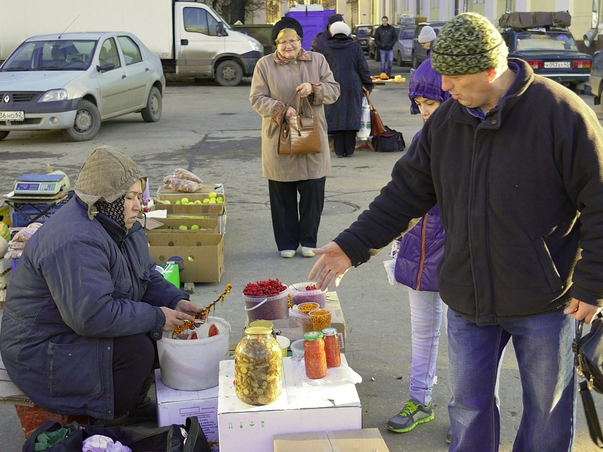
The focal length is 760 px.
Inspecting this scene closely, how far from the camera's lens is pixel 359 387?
424 cm

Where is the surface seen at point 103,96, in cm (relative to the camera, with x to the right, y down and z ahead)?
(-341, -223, 1310)

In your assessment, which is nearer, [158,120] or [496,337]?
[496,337]

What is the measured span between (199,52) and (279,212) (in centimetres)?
1590

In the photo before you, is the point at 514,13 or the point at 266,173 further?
the point at 514,13

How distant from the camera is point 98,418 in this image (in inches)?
137

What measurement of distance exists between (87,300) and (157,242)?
258 centimetres

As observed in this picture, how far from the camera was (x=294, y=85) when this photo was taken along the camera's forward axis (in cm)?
607

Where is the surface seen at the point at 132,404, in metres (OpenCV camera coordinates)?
(-0.80, 0.84, 3.60)

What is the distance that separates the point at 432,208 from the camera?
346 centimetres

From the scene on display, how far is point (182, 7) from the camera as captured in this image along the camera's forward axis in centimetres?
2068

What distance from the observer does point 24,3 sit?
19.7 m

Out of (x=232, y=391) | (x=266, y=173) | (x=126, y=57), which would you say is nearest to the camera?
(x=232, y=391)

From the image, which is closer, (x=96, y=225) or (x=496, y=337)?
(x=496, y=337)

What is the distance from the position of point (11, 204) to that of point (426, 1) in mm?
38946

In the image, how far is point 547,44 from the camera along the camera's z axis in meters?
18.2

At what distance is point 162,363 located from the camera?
11.9ft

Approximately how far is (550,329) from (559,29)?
58.1 feet

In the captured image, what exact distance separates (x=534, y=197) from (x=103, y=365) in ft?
6.71

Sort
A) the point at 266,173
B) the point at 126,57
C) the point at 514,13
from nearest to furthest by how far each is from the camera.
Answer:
the point at 266,173 < the point at 126,57 < the point at 514,13

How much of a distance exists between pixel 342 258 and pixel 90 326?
118 centimetres

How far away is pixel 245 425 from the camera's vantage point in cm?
297

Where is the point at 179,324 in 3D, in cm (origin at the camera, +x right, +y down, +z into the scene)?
(-59, 48, 368)
